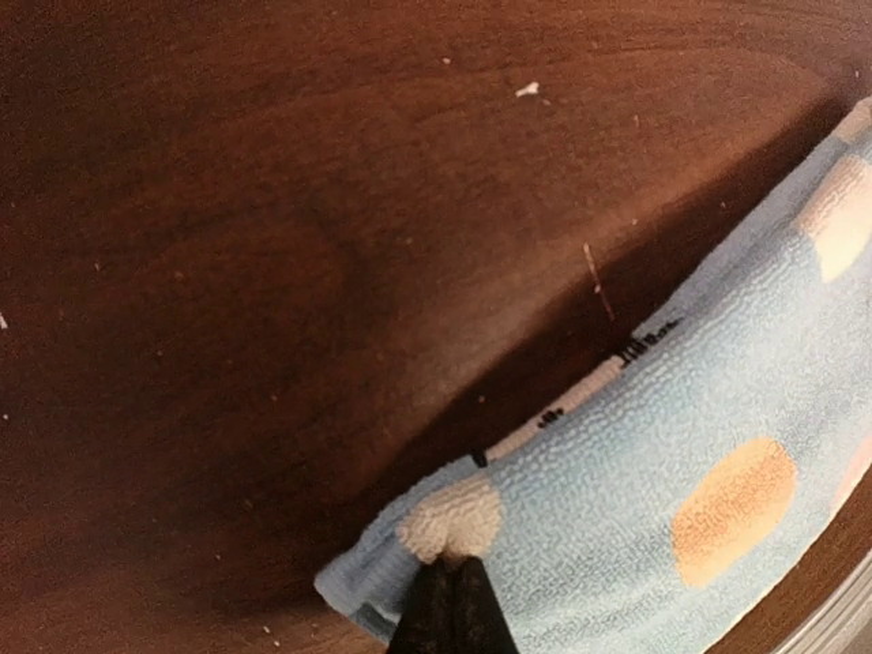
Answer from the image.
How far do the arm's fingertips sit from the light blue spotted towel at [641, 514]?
Around 4.6 cm

